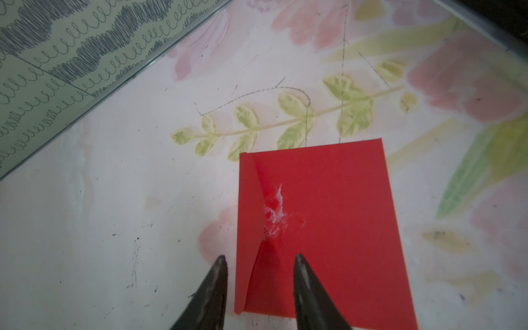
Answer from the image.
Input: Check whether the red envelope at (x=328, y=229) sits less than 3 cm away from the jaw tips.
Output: No
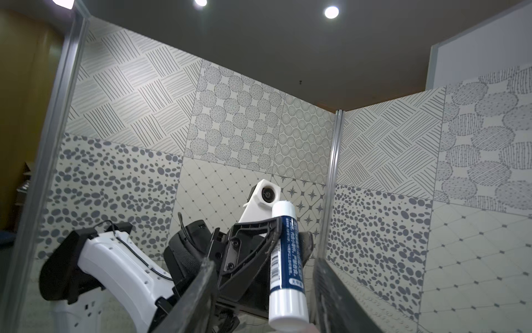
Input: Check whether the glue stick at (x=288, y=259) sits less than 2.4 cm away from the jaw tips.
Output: No
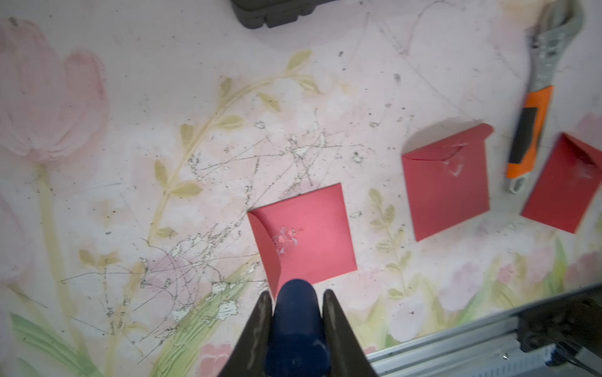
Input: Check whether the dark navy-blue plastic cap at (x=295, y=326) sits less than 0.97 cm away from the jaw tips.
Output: No
